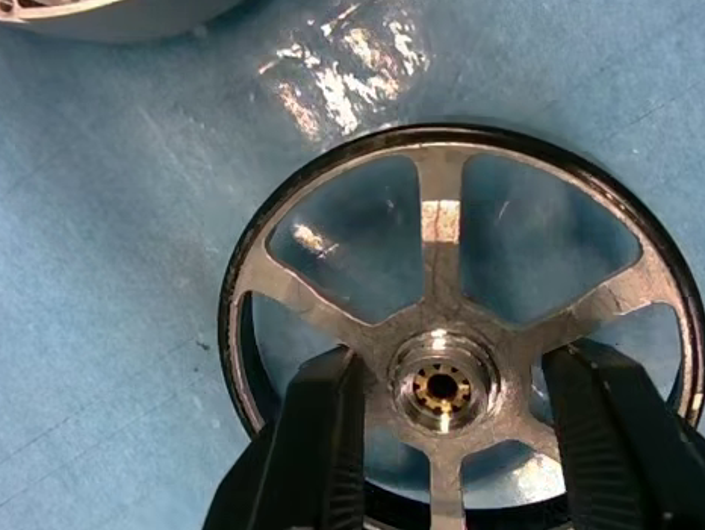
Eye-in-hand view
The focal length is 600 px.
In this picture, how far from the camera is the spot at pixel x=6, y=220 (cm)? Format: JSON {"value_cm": 13.0}
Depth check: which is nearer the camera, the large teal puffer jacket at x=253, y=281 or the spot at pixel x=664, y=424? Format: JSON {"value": null}
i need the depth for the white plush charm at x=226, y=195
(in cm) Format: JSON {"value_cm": null}
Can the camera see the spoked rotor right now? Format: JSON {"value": true}
